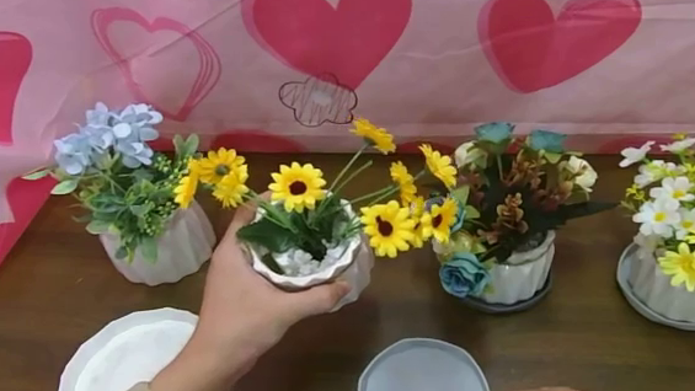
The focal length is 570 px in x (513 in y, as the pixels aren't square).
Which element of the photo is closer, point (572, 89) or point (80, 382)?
point (80, 382)

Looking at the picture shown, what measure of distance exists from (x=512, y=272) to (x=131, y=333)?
35.2 centimetres

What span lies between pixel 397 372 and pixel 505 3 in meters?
0.382

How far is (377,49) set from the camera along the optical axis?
56.5 centimetres

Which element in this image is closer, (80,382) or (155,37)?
(80,382)

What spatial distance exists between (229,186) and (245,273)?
68 millimetres

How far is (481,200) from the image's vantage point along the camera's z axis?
1.645 feet

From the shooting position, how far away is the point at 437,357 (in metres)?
0.496

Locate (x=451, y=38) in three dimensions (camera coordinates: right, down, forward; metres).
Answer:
(0.102, -0.171, 0.547)

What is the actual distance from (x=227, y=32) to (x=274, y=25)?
49 millimetres

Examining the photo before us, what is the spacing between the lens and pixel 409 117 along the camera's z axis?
0.643 m

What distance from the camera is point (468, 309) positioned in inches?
21.40

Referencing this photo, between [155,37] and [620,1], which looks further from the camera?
[155,37]

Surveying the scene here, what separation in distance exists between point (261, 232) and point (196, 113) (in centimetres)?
29.8

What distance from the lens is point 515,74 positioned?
1.919 ft

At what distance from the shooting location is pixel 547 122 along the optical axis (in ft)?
2.087

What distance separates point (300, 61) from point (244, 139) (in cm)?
18.1

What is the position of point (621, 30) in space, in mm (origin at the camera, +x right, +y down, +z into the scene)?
(269, -181, 539)

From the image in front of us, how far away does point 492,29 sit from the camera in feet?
1.760

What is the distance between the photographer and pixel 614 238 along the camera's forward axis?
58.6cm

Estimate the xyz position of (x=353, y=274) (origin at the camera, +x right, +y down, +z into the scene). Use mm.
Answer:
(5, 64, 423)
